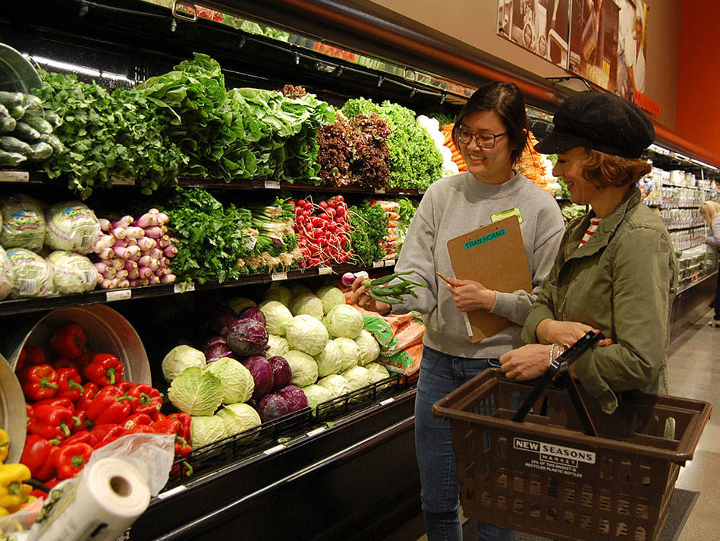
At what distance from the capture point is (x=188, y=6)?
266 cm

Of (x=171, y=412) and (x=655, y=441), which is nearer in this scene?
(x=655, y=441)

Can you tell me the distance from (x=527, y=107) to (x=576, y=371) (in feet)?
12.5

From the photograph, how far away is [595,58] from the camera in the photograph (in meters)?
9.63

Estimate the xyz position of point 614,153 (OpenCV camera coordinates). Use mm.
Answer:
(668, -305, 1831)

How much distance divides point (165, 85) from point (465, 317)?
1.50 metres

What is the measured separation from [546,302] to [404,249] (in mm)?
706

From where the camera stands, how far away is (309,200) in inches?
156

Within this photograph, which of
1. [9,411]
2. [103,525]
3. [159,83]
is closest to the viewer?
[103,525]

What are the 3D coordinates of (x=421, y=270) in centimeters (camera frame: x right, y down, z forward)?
(22, 0, 257)

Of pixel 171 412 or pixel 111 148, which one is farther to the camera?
pixel 171 412

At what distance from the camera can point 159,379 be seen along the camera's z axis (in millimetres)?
3402

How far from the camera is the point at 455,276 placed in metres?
2.45

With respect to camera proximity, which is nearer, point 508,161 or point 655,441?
point 655,441

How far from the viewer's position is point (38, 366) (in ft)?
8.76

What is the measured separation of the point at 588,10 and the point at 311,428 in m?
7.65

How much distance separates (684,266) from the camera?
10.3 m

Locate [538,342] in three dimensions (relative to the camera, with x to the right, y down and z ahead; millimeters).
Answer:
(500, 201, 1968)

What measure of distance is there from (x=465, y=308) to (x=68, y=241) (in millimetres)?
1444

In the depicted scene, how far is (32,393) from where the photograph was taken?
103 inches

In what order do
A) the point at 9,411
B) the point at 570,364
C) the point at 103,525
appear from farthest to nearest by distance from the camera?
the point at 9,411, the point at 570,364, the point at 103,525

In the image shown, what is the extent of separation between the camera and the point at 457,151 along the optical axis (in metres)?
5.03

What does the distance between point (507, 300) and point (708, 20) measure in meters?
15.6
